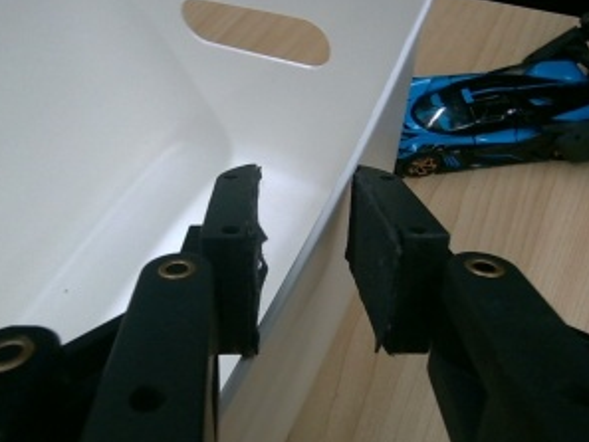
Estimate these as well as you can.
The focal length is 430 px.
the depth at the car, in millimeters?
268 mm
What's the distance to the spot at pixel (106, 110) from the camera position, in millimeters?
241 mm
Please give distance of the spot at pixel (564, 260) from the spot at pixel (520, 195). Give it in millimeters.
46 mm
